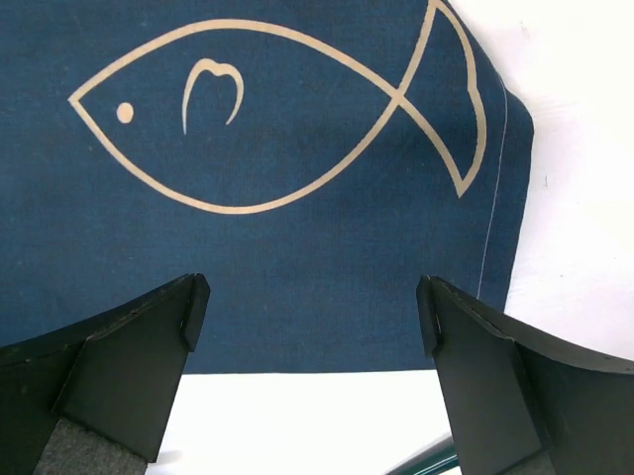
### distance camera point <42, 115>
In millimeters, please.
About 227mm

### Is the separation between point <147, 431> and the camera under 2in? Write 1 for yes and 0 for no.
0

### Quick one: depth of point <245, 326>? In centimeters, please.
About 26.1cm

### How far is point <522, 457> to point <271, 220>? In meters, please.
About 0.187m

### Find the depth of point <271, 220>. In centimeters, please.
About 24.0cm

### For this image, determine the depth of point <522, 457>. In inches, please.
About 3.0in

